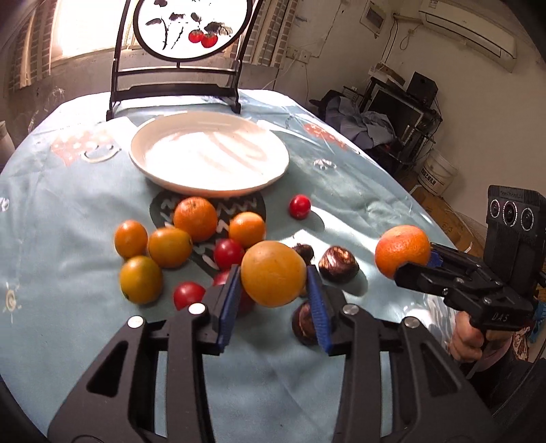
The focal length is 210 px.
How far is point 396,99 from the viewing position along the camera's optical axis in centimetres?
119.8

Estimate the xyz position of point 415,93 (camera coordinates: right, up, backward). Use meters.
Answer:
(0.986, 0.850, -1.012)

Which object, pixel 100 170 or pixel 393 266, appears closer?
pixel 393 266

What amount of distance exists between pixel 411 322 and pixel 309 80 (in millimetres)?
1555

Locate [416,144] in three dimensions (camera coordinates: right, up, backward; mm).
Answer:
(977, 489, -1126)

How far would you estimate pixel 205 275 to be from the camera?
18.7 centimetres

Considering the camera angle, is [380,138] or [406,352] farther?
[380,138]

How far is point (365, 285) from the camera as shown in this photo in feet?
0.74

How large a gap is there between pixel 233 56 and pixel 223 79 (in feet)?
0.63

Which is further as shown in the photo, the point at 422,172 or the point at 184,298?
the point at 422,172

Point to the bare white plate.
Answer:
(164,177)

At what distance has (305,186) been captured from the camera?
1.110ft

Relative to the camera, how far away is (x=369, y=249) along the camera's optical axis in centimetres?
27.1

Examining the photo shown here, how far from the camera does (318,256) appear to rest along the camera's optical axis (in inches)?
9.70

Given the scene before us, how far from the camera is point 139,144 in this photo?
0.26 metres

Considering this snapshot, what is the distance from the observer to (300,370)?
14.2 cm

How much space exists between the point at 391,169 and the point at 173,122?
110.9 cm

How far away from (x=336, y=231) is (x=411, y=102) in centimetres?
144.7
